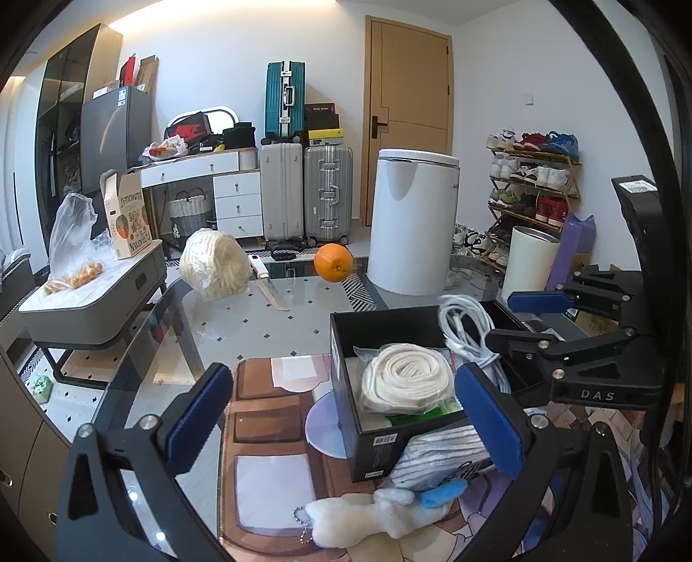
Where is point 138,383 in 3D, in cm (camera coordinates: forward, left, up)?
(21.5, 23.0, -10.7)

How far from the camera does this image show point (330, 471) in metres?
0.161

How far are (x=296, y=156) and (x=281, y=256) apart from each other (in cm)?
69.7

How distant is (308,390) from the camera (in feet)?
0.771

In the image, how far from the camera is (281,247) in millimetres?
1870

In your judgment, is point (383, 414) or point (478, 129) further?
point (478, 129)

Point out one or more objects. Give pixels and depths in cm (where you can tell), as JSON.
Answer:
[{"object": "white-handled knife", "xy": [266, 283], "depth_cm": 43.2}, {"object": "cream cup", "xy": [530, 260], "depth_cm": 32.1}, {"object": "black box", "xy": [346, 329], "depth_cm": 22.1}, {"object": "white plush toy", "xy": [363, 519]}, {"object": "tall white bin", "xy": [415, 225], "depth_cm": 37.3}]

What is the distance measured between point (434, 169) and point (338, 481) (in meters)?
0.376

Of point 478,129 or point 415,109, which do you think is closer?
point 478,129

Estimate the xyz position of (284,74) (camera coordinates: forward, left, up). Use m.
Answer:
(1.347, 0.413, 1.457)

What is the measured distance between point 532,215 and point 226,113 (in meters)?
2.363

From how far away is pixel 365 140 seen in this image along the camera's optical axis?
82.29 inches

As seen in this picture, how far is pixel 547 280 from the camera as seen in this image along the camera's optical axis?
33.1 centimetres

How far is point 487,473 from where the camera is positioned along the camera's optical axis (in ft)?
0.479

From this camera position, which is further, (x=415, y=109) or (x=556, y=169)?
(x=415, y=109)

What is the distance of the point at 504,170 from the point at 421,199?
1540 mm

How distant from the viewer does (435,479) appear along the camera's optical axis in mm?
116

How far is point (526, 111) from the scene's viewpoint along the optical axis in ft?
4.184
